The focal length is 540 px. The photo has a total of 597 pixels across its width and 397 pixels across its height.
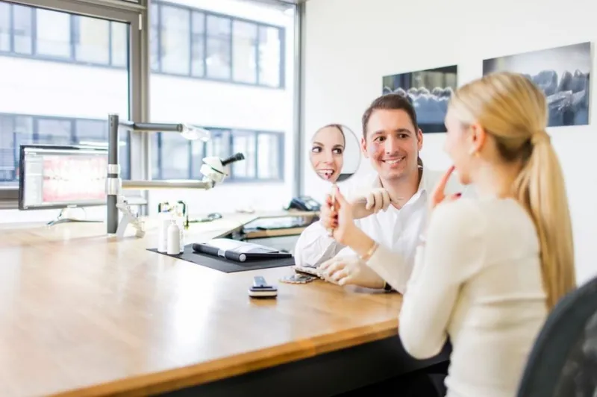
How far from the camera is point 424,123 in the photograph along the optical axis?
11.2ft

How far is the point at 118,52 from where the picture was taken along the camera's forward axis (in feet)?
12.2

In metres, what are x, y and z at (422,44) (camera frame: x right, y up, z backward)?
(0.80, 1.00, -3.46)

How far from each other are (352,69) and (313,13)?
2.37 feet

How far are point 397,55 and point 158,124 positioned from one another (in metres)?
1.77

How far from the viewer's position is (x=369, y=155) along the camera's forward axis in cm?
181

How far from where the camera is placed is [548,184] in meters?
1.02

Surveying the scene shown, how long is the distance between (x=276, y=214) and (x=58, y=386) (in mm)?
2994

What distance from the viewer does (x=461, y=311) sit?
103cm

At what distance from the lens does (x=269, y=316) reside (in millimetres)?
1228

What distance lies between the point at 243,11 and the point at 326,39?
0.76 meters

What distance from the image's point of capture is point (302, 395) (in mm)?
1129

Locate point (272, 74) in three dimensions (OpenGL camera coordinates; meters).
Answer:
(-0.23, 1.11, -4.77)

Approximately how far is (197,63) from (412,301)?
150 inches

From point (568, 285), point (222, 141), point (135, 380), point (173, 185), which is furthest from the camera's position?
point (222, 141)

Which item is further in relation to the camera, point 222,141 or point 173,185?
point 222,141

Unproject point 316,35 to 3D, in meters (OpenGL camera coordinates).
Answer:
(0.14, 1.33, -4.37)

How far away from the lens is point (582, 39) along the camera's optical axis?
2.60 meters

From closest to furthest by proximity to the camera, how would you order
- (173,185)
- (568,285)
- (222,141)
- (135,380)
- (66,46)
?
(135,380) → (568,285) → (173,185) → (66,46) → (222,141)

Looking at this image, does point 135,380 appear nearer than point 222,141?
Yes

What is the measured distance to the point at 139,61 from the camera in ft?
12.3

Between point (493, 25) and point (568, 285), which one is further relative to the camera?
point (493, 25)

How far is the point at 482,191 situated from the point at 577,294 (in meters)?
0.39
